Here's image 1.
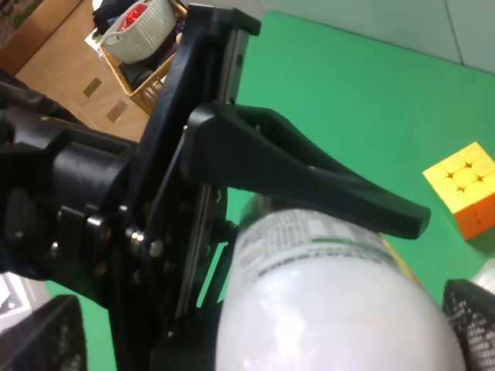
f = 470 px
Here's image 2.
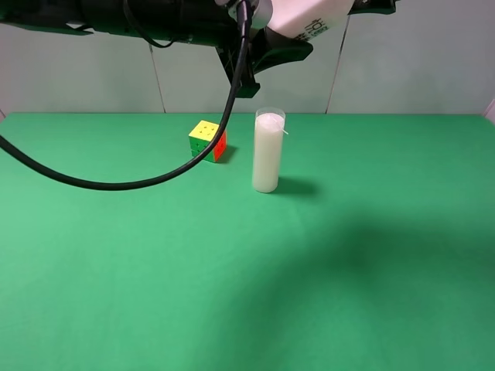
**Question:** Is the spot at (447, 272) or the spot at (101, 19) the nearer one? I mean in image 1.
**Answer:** spot at (447, 272)

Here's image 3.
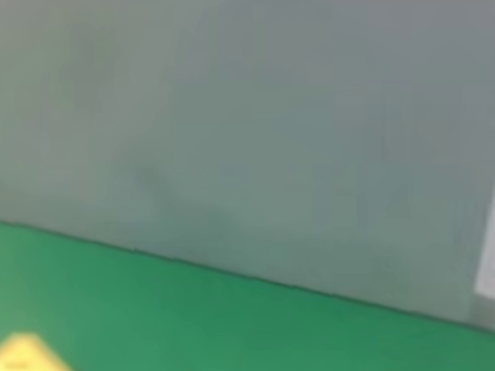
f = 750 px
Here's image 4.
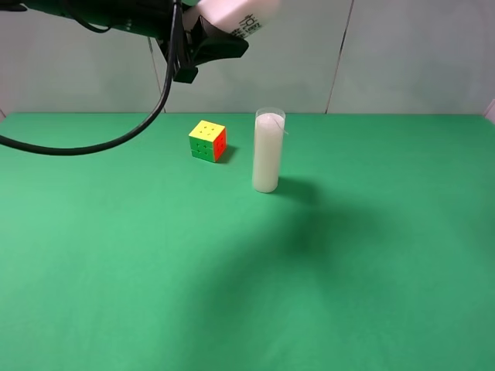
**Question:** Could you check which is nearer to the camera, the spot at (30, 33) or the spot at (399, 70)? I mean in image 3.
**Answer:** spot at (399, 70)

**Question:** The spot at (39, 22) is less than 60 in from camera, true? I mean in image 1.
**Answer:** No.

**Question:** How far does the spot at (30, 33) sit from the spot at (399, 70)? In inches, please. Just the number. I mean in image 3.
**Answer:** 8.5

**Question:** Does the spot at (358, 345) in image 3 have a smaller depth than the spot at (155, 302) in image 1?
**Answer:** No.

